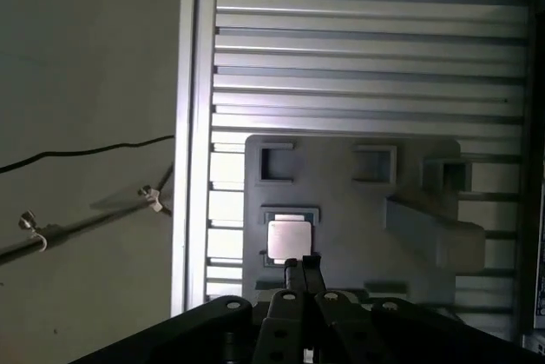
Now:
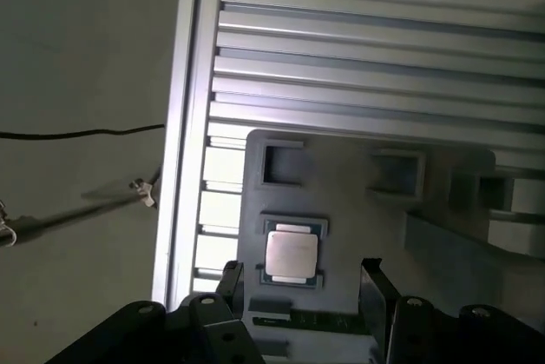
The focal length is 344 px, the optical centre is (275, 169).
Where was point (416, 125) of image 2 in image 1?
[392, 122]
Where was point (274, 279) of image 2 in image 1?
[276, 262]
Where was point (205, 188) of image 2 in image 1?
[212, 188]
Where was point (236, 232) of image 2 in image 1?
[241, 224]
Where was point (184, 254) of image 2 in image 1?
[197, 246]
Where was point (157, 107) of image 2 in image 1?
[159, 116]
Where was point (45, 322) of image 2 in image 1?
[64, 328]
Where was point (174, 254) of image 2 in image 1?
[189, 246]
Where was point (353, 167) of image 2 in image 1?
[339, 162]
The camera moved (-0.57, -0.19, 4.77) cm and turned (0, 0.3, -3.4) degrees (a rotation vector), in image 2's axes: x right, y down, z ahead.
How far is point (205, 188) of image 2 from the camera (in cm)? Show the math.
Match in image 1: (212, 188)
Lens distortion: small
With the camera's turn undone = (212, 188) rotated by (0, -0.3, 3.4) degrees = (209, 184)
Disparity in x = 209 - 205 = 4 px, too small to triangulate
Depth by eye ≈ 30.8 cm
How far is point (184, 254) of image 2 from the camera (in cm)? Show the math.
Match in image 1: (197, 246)
Lens distortion: small
With the camera's turn undone = (197, 246) rotated by (0, -0.3, 3.4) degrees = (191, 241)
Disparity in y = 241 - 254 = -13 px
Pixels from centre = 241 - 169 = 72 px
Depth = (focal length × move down - pixels from centre × move ahead) / disparity = (344 × (-0.19) - 72 × 4.77) / (-13) = (-65.36 - 343.44) / (-13) = -408.8 / (-13) = 31.4 cm
